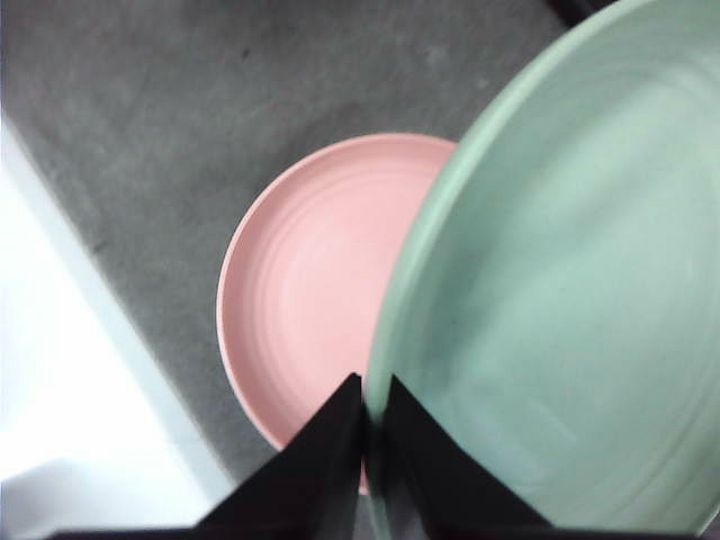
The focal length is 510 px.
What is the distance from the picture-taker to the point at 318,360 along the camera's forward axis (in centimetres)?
29.8

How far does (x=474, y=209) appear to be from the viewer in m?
0.116

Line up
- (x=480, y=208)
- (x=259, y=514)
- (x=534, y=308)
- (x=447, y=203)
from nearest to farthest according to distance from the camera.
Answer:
1. (x=259, y=514)
2. (x=447, y=203)
3. (x=480, y=208)
4. (x=534, y=308)

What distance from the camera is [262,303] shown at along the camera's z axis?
0.297 metres

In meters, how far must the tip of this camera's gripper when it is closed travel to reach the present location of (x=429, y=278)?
0.032

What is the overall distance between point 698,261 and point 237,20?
31.4 centimetres

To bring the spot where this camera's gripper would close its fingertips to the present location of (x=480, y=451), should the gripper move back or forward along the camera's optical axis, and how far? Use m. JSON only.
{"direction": "forward", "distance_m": 0.018}

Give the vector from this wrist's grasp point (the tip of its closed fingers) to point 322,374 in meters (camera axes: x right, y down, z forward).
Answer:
(-0.028, 0.032, 0.173)

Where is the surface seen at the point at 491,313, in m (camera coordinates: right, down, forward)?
(0.032, 0.012, 0.133)

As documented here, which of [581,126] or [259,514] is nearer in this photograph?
[259,514]

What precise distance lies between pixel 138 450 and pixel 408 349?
0.245 metres

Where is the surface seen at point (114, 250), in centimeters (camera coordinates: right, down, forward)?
(-15.7, -1.1, 31.5)

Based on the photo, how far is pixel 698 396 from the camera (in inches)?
7.42

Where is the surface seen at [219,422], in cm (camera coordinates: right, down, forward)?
(-8.7, 9.0, 29.8)

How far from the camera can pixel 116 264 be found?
12.33 inches

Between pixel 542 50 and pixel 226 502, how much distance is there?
0.360m

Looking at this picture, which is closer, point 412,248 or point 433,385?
point 412,248

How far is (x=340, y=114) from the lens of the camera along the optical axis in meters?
0.337

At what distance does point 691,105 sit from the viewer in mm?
138

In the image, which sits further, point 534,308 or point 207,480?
point 207,480

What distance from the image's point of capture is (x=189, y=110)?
13.12 inches

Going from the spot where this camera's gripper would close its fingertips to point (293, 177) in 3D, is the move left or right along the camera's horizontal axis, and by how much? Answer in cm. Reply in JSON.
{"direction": "left", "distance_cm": 4.4}

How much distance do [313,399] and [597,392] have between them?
0.170 metres

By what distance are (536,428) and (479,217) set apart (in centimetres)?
7.1

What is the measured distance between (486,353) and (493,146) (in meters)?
0.058

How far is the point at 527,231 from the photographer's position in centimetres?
13.0

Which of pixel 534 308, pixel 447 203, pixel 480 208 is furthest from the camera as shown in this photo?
pixel 534 308
